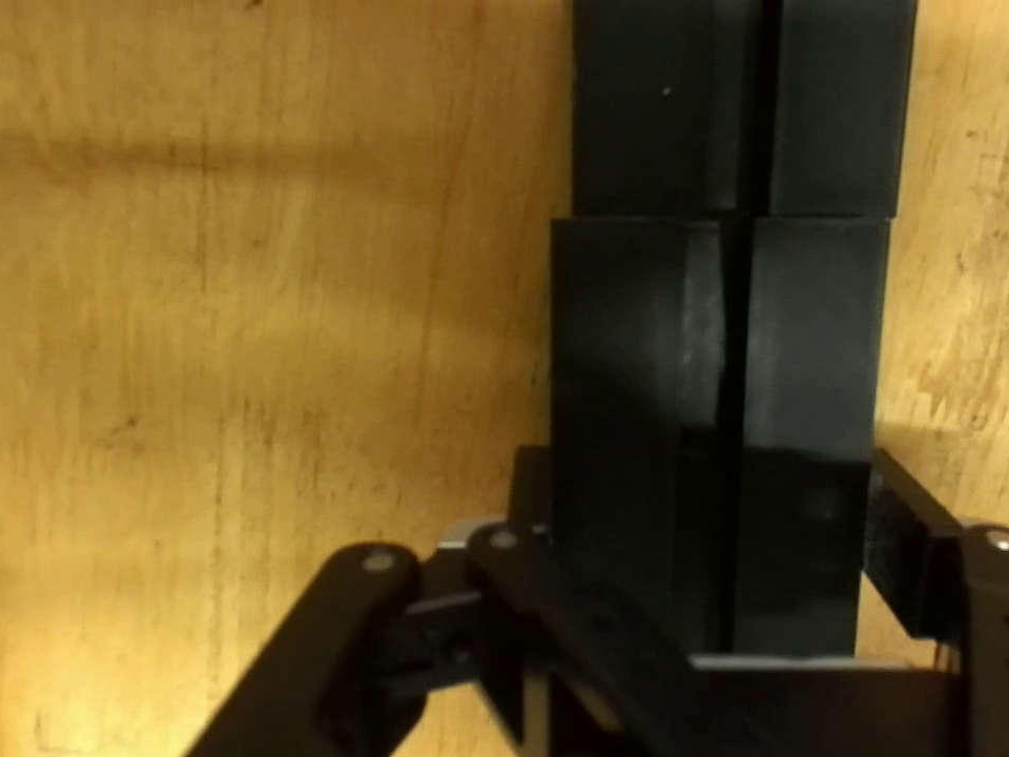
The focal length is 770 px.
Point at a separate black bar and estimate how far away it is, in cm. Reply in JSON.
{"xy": [816, 301], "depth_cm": 13.8}
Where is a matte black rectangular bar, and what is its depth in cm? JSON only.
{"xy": [844, 56], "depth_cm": 13.3}
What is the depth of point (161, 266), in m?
0.162
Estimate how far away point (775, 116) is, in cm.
13.5
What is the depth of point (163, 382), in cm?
16.7
